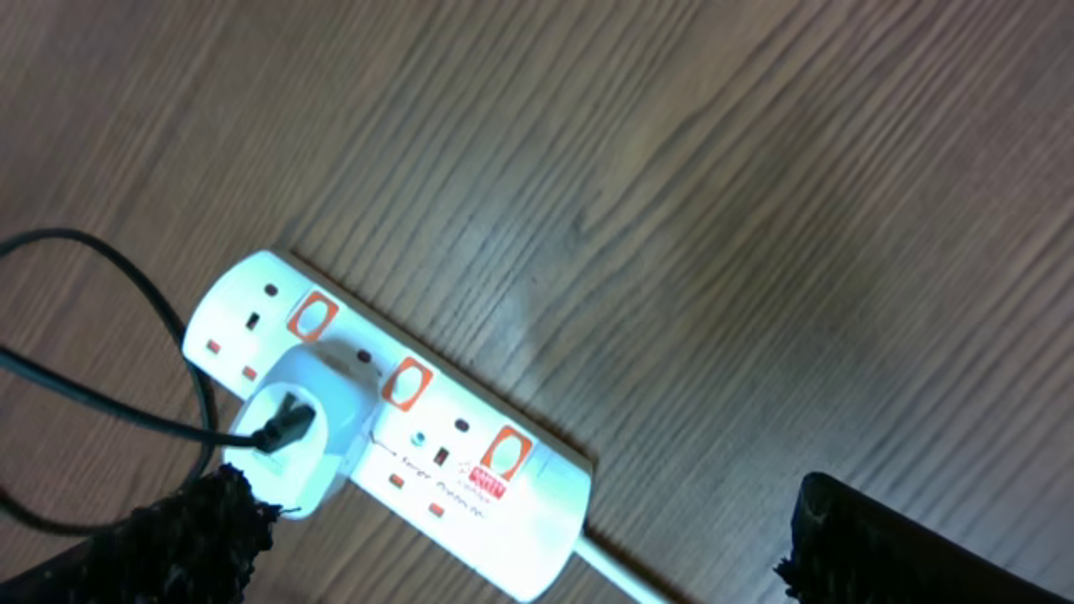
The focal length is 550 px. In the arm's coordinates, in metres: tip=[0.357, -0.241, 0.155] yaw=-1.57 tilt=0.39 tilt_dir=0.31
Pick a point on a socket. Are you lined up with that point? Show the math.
Socket: at (460, 463)
Going straight down, the gripper lands at: (576, 353)
Error right in the image ≈ -0.048 m
Error up in the image ≈ -0.046 m
Image right, in the arm's axes = (cos(yaw), sin(yaw)) = (cos(-1.57), sin(-1.57)) = (0.001, -1.000)
Image up, in the arm's axes = (-sin(yaw), cos(yaw)) = (1.000, 0.001)
Move = error right × image right + error up × image up = -0.048 × (0.001, -1.000) + (-0.046) × (1.000, 0.001) = (-0.046, 0.048) m
Goal = tip + move = (0.357, -0.241) + (-0.046, 0.048) = (0.311, -0.193) m
Distance to move = √((-0.046)² + 0.048²) = 0.066 m
Lined up (within 0.02 m)? 0.066 ≥ 0.02, so no
